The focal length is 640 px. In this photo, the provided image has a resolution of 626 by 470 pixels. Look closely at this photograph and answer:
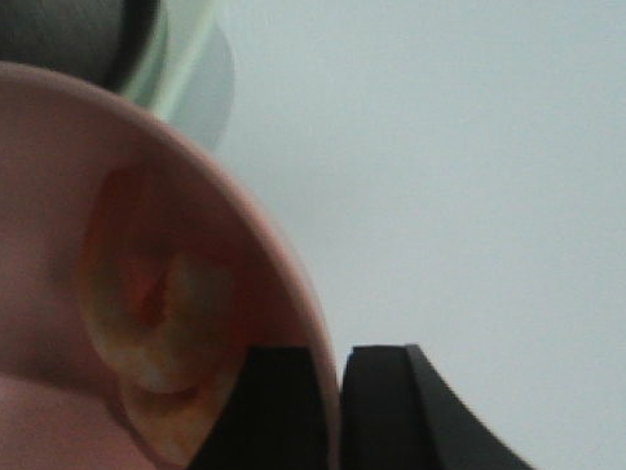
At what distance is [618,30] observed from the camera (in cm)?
38.8

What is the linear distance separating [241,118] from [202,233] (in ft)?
0.624

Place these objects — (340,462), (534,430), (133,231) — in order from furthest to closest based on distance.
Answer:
(534,430)
(133,231)
(340,462)

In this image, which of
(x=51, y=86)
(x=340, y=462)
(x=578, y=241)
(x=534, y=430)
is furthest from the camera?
(x=578, y=241)

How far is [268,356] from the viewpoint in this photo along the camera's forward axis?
0.353 ft

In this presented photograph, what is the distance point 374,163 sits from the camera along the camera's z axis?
1.127 feet

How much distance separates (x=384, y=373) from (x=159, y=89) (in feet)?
0.649

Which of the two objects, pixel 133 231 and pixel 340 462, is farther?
pixel 133 231

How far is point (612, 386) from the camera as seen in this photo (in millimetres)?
350

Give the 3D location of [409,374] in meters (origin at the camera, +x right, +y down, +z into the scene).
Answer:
(0.015, 0.022, 0.102)

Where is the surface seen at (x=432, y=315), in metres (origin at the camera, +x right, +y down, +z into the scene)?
(0.063, 0.042, 0.336)

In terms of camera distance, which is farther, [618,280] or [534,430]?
[618,280]

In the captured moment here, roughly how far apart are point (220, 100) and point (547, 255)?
19.8 centimetres

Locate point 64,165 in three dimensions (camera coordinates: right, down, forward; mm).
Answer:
(-57, -16, 148)

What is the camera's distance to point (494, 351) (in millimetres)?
339

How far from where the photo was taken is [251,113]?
33.5cm

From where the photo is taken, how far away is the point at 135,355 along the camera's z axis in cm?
15.5

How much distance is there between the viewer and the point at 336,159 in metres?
0.340

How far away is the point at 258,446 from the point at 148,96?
208 mm

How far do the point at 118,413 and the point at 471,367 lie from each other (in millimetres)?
216

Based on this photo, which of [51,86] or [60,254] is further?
[60,254]

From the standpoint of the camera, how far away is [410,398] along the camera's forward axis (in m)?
0.096

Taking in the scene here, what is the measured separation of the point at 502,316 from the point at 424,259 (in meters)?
0.052
